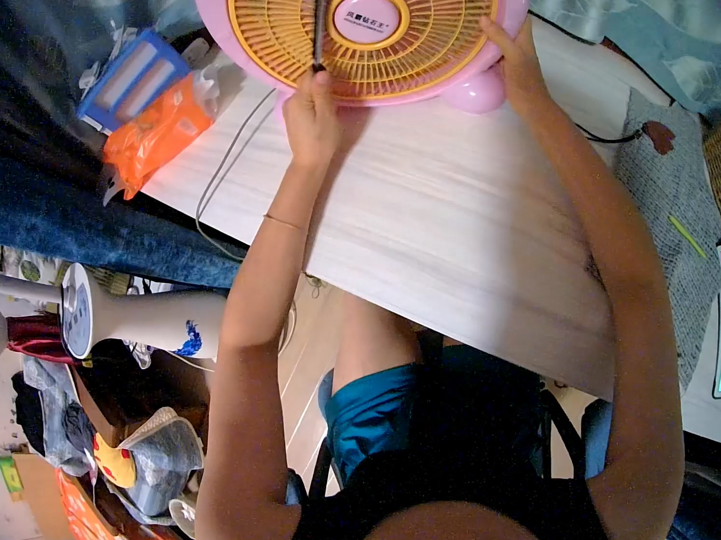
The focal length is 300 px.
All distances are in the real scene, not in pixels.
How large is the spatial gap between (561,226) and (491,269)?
0.100 m

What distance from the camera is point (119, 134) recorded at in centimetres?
39.7

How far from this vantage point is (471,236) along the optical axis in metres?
0.301

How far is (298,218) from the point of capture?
1.008 ft

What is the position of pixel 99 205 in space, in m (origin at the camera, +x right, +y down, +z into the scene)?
(-0.578, -0.145, 0.458)

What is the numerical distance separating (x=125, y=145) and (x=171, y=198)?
0.154 meters

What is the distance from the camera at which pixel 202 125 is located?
16.50 inches

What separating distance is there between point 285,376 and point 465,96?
1200mm

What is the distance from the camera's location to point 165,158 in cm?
42.5

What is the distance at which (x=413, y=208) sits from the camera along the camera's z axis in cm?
32.4

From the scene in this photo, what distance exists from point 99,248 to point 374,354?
26.23 inches

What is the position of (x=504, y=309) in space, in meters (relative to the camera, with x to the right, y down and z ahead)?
(0.148, 0.040, 0.278)

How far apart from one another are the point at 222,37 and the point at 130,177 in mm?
342

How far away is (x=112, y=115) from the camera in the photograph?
0.394m

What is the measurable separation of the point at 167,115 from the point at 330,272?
1.284 feet

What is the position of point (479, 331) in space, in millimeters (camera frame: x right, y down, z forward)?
(121, 62, 280)

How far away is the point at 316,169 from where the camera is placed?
304mm

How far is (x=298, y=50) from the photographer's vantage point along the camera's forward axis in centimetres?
24.6
